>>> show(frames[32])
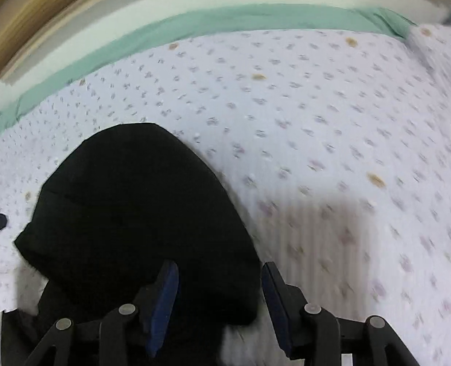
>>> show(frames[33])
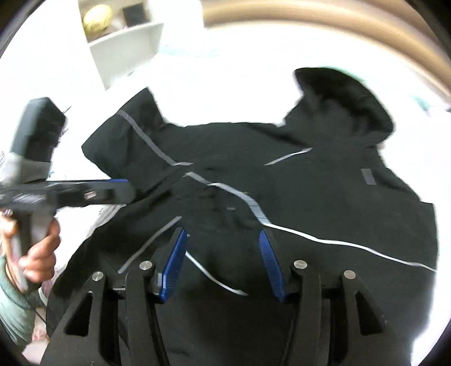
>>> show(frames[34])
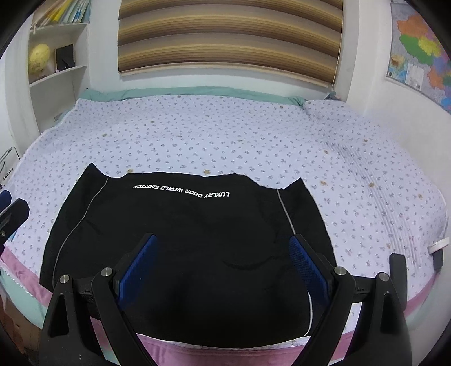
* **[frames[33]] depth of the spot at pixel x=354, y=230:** 172 mm
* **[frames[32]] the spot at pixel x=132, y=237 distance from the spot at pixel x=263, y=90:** 240 mm
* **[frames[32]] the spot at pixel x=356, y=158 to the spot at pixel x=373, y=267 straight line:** 112 mm
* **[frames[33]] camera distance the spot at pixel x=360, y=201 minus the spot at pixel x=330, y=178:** -32 mm
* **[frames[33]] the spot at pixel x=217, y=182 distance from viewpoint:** 251 mm
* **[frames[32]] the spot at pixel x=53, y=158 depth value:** 350 mm
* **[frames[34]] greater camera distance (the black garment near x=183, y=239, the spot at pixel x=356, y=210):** the spot at pixel x=356, y=210
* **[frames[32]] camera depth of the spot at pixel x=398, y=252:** 156 mm
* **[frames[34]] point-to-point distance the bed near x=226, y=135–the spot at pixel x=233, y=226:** 479 mm
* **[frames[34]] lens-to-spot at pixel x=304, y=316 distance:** 176 mm
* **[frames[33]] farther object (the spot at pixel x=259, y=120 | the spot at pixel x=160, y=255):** the spot at pixel x=259, y=120
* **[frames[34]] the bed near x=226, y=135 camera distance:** 669 mm
